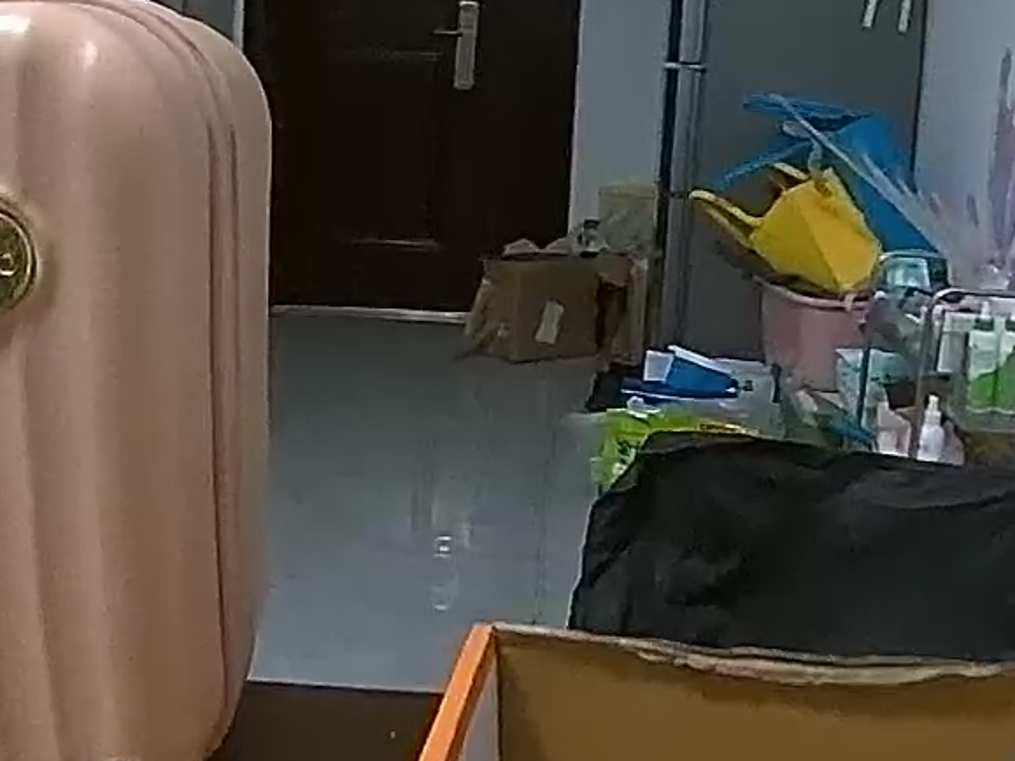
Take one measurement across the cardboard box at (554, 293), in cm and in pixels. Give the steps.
Real span ≈ 33.8 cm
Endpoints: (554, 251), (554, 358)
Apparent span = 358 - 251 = 107 px
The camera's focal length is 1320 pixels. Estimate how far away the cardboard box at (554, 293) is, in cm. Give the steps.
Distance = focal length · real span / apparent span = 1320 · 33.8 / 107 = 417.0 cm
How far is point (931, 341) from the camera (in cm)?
186.3
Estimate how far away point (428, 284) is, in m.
4.639
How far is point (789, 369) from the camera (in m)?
2.642
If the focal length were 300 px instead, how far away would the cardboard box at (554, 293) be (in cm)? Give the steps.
Distance = focal length · real span / apparent span = 300 · 33.8 / 107 = 94.8 cm
